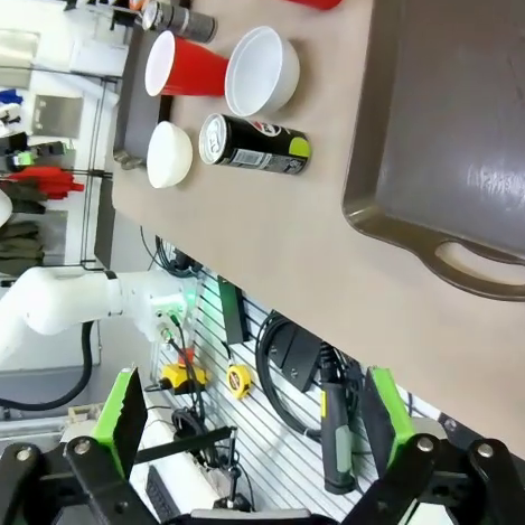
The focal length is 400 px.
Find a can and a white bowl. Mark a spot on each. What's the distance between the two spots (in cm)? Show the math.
Can: pixel (233, 141), depth ~ 37.7 cm
White bowl: pixel (262, 72), depth ~ 49.5 cm
Gap across the image ~ 14.1 cm
Depth gap = 49.5 - 37.7 = 11.8 cm
Distance = sqrt(gap across the image**2 + depth gap**2) = sqrt(14.1**2 + 11.8**2) = 18.4 cm
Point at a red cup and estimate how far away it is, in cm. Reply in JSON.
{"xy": [183, 68], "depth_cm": 50.9}
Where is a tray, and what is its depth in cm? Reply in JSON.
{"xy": [477, 152], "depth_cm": 27.5}
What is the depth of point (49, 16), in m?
3.07
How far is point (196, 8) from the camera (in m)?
0.66
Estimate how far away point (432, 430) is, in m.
0.10
